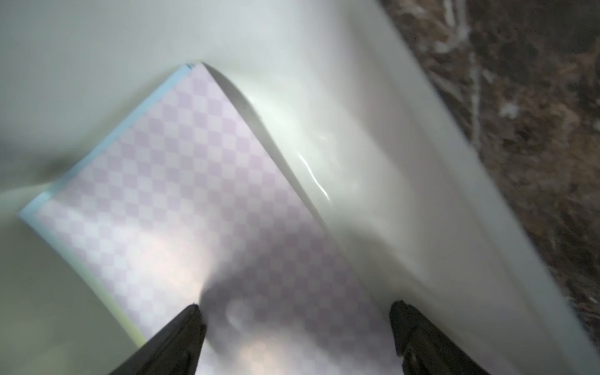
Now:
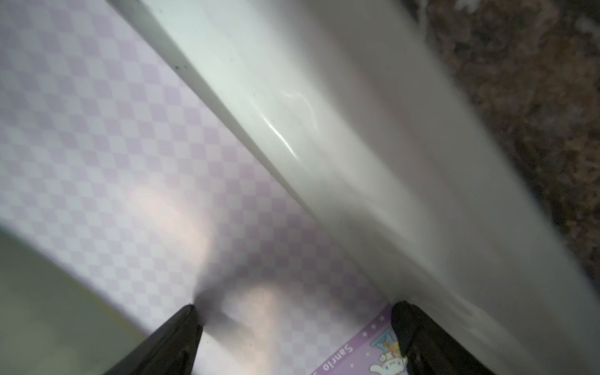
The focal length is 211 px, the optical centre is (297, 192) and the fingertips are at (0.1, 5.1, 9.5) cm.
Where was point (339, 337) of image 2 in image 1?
out of view
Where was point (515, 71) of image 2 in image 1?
[553, 159]
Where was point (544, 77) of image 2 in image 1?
[576, 163]
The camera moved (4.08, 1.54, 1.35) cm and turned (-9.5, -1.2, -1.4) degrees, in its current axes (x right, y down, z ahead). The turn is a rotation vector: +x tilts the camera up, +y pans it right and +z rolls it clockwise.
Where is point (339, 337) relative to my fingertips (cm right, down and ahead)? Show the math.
In image 1: out of view, so can't triangulate
Depth ~ 10.4 cm
Right of the camera ~ 2.1 cm
Down from the camera ~ 6.7 cm
Offset = (right, down, depth) - fingertips = (2.1, 6.7, 10.4) - (0.1, 5.1, 9.5) = (2.0, 1.6, 0.9) cm
Between the fingers? no
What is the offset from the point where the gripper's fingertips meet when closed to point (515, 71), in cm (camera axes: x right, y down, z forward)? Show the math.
In image 1: (553, 159)
Lens distortion: small
With the camera's turn undone = (553, 159) rotated by (9.5, 1.2, 1.4) degrees = (576, 127)
Shift in x = 576 - 515 = 61 px
Pixels from centre = 576 - 297 = 279 px
Depth = (focal length * move right - pixels from centre * move ahead) / shift = (211 * 4.08 - 279 * 1.35) / 61 = (860.88 - 376.65) / 61 = 484.23 / 61 = 7.9 cm
Right of the camera ~ 8.3 cm
Down from the camera ~ -4.3 cm
Offset = (right, down, depth) - fingertips = (8.3, -4.3, 7.9) - (0.1, 5.1, 9.5) = (8.2, -9.4, -1.6) cm
Between the fingers? no
